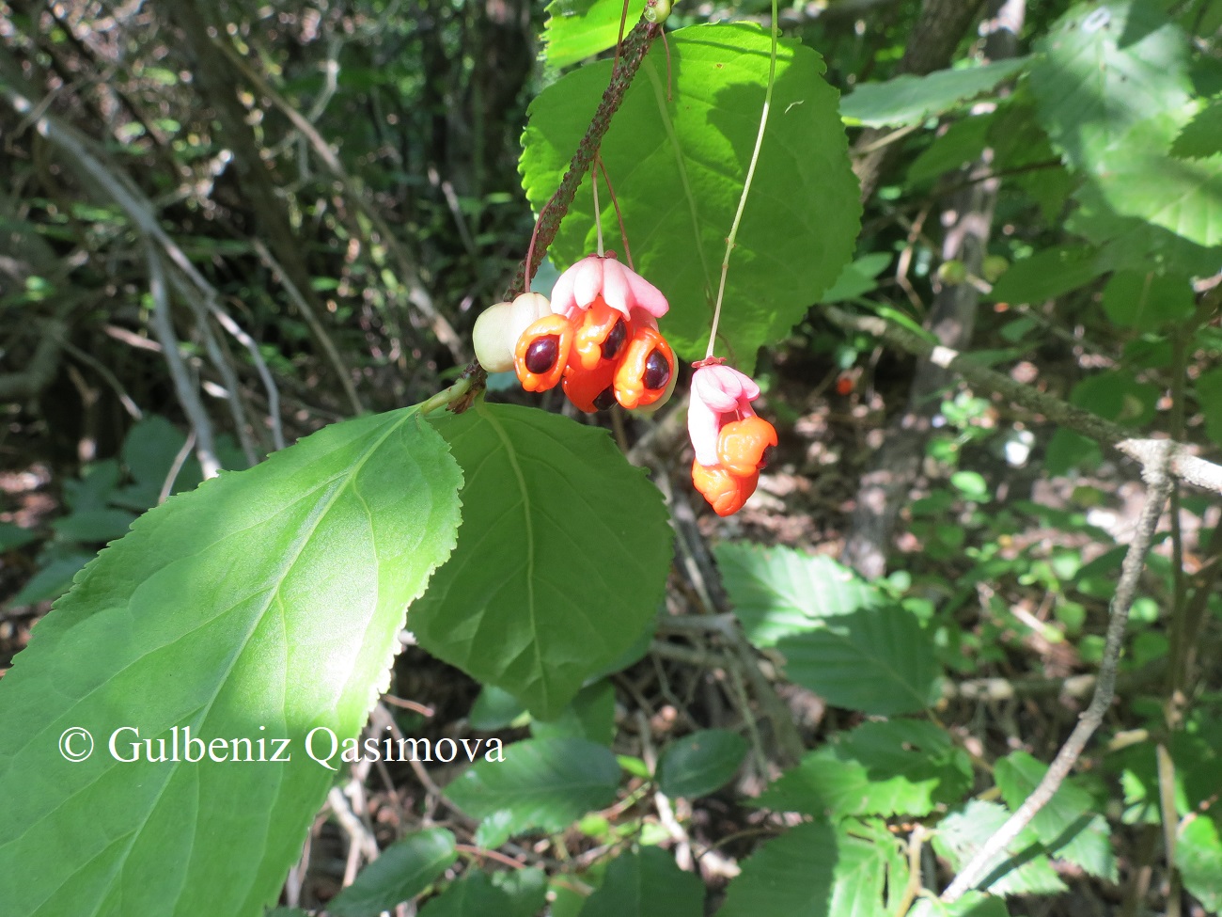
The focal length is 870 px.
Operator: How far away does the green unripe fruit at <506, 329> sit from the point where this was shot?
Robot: Approximately 9.3 centimeters.
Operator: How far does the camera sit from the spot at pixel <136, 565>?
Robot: Approximately 9.2 centimeters.
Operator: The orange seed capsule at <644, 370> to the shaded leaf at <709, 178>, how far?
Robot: Approximately 3.2 centimeters.
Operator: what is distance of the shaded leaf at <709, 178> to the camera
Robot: Approximately 10.7 centimeters.
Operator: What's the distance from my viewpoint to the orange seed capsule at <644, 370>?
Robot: Approximately 8.9 centimeters.
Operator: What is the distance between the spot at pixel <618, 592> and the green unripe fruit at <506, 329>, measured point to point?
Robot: Approximately 4.7 centimeters.
